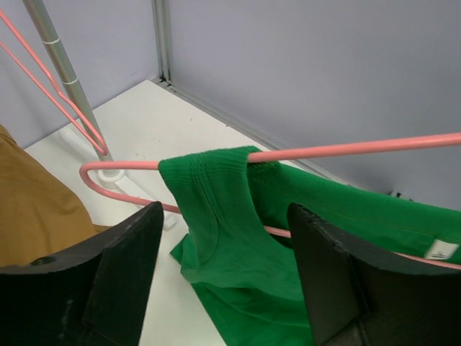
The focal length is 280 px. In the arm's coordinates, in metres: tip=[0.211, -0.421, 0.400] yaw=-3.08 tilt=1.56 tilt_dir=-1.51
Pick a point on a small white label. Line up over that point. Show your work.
Small white label: pixel (441, 249)
Spot straight below the gripper: (227, 212)
Offset right in the picture ≈ 0.120 m
Offset up in the picture ≈ -0.012 m
Picture right, in the arm's axes = (cos(yaw), sin(yaw)) = (cos(-3.08), sin(-3.08)) = (-0.998, -0.062)
Picture up, in the arm's axes = (-sin(yaw), cos(yaw)) = (0.062, -0.998)
Move = offset right × picture right + offset up × picture up = 0.120 × (-0.998, -0.062) + (-0.012) × (0.062, -0.998) = (-0.121, 0.005) m
New position = tip + move = (0.211, -0.421) + (-0.121, 0.005) = (0.090, -0.416) m
Length of the move = √((-0.121)² + 0.005²) = 0.121 m
Lined up before the move (within 0.02 m)? 0.121 ≥ 0.02, so no
